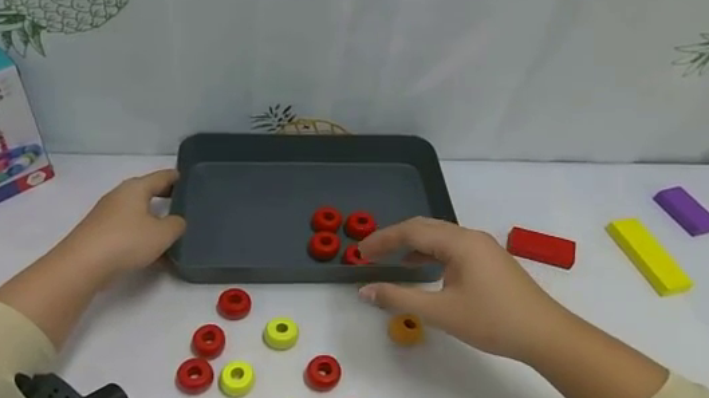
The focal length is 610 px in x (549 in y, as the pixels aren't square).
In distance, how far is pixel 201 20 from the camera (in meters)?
0.484

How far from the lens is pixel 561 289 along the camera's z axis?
0.597 m

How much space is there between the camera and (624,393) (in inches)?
14.90

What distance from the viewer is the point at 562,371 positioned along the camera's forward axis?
38.4cm

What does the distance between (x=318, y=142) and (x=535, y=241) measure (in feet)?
0.817

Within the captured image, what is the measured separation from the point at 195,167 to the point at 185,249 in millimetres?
122

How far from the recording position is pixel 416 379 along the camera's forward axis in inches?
20.08

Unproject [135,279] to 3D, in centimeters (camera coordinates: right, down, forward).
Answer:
(-19.5, 8.0, 53.1)

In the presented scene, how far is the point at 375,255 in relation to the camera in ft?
1.506

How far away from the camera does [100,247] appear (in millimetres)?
431

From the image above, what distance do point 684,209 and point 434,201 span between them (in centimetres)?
26.0

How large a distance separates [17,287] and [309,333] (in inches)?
9.51

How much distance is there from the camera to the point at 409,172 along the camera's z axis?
0.668 metres

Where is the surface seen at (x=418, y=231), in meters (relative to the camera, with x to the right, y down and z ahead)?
(0.044, 0.025, 0.435)

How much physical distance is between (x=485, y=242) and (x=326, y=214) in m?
0.199

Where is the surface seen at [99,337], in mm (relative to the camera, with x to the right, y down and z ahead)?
(-211, 128, 491)

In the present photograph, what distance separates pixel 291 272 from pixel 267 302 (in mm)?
38

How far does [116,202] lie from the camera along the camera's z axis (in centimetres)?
47.4
